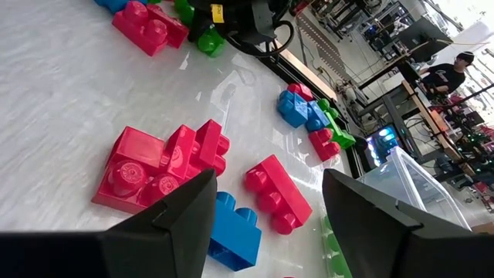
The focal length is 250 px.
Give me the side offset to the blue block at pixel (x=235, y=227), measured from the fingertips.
2.1 cm to the left.
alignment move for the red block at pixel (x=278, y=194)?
3.0 cm to the right / 12.0 cm down.
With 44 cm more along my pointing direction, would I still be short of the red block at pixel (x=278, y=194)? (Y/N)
N.
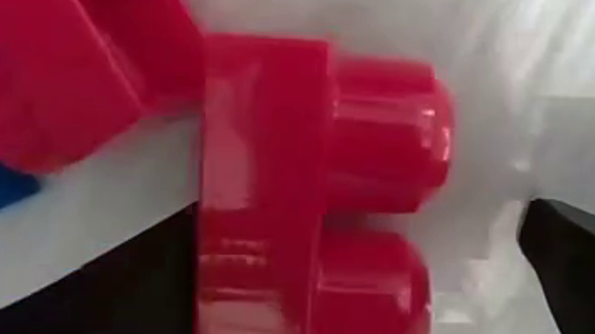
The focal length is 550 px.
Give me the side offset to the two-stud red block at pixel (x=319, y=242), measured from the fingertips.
1.2 cm to the left.
